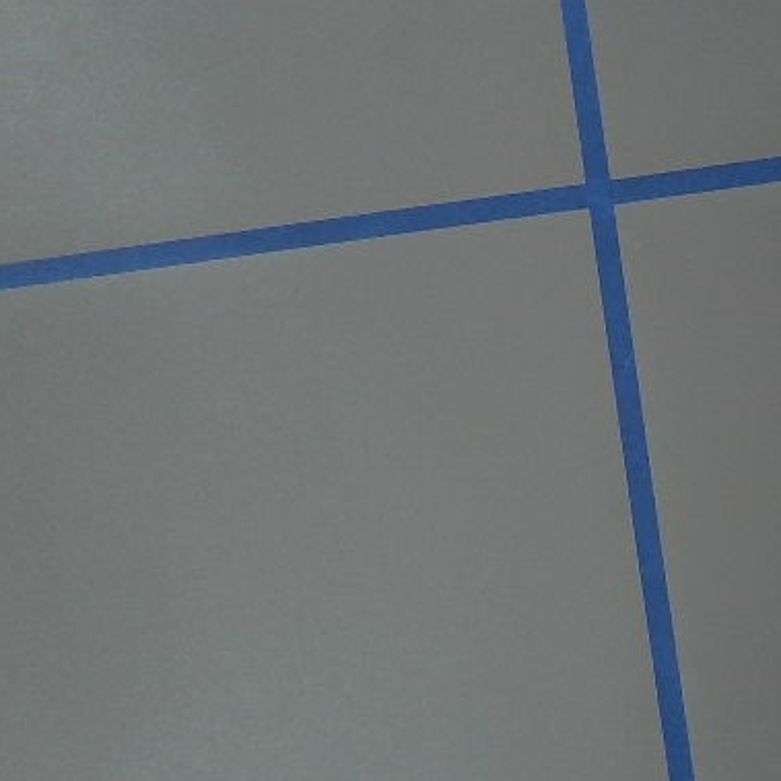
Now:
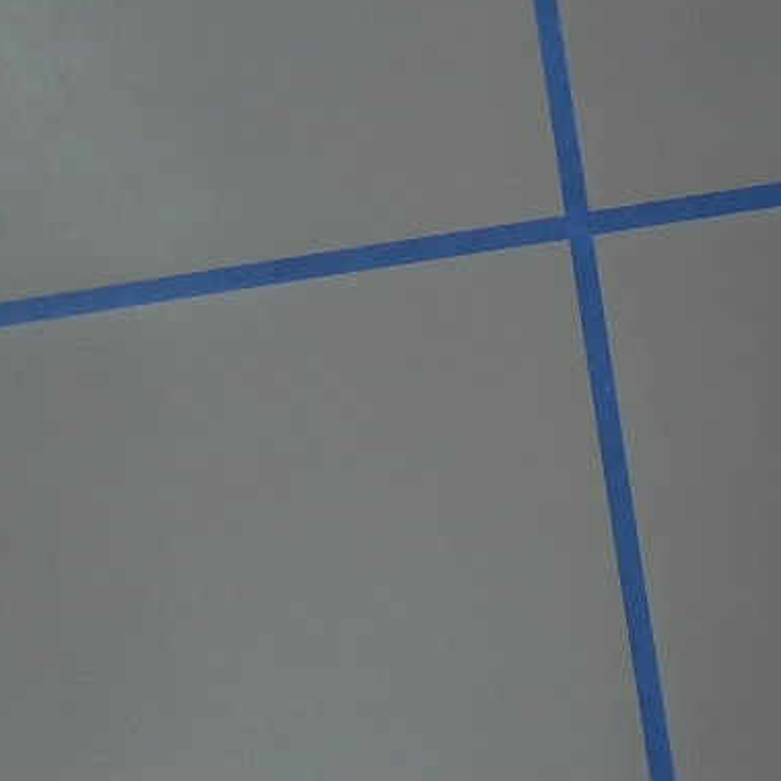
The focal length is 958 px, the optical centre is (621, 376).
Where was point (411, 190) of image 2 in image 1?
[426, 155]
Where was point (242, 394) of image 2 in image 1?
[249, 364]
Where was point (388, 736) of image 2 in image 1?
[396, 718]
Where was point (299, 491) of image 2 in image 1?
[307, 464]
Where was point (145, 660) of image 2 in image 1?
[145, 637]
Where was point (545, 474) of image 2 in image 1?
[561, 451]
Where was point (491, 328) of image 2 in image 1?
[508, 299]
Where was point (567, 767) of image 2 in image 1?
[581, 752]
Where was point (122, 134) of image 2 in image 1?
[128, 93]
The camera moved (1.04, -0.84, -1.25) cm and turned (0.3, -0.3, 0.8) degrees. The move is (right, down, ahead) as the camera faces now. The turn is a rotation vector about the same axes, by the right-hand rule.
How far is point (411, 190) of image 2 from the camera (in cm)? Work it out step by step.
Match in image 1: (426, 155)
Lens distortion: small
Without the rotation = (426, 155) rotated by (-0.3, 0.3, -0.8) degrees = (428, 163)
Parallax in y = 163 − 190 = -27 px
Pixels from centre = 163 − 376 = -213 px
Depth = (focal length × move down − pixels from centre × move ahead) ÷ parallax = (958 × (-0.84) − (-213) × (-1.25)) ÷ (-27) = (-804.72 − 266.25) ÷ (-27) = -1070.97 ÷ (-27) = 39.7 cm
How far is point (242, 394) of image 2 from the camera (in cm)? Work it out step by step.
Match in image 1: (249, 364)
Lens distortion: small
Without the rotation = (249, 364) rotated by (-0.3, 0.3, -0.8) degrees = (255, 374)
Parallax in y = 374 − 394 = -20 px
Pixels from centre = 374 − 376 = -2 px
Depth = (focal length × move down − pixels from centre × move ahead) ÷ parallax = (958 × (-0.84) − (-2) × (-1.25)) ÷ (-20) = (-804.72 − 2.5) ÷ (-20) = -807.22 ÷ (-20) = 40.4 cm
